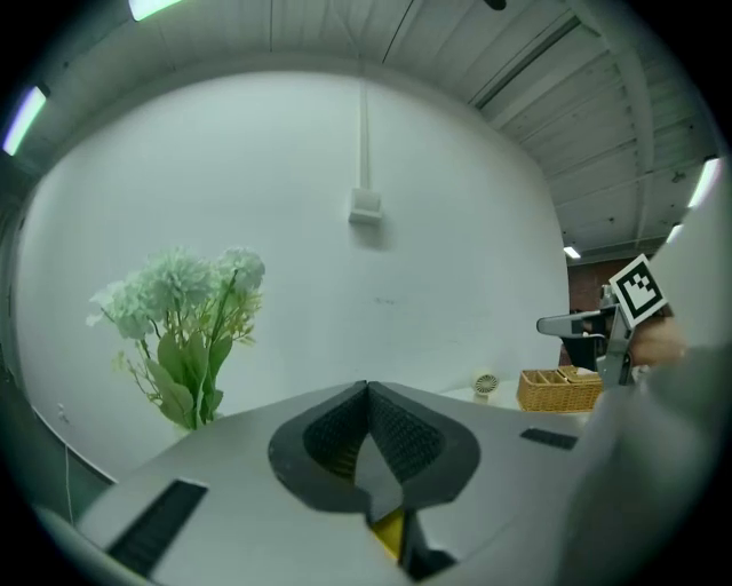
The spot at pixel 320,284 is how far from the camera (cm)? Depth: 44.1 cm.
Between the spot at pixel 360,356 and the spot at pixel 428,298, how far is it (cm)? Estimated: 27.7 cm.
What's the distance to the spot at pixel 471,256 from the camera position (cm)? It's roughly 60.6 cm from the lens.
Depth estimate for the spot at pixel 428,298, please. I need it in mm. Maybe 534 mm.
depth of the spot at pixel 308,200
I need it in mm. Around 440 mm.
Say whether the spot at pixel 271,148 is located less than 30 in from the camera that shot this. Yes.
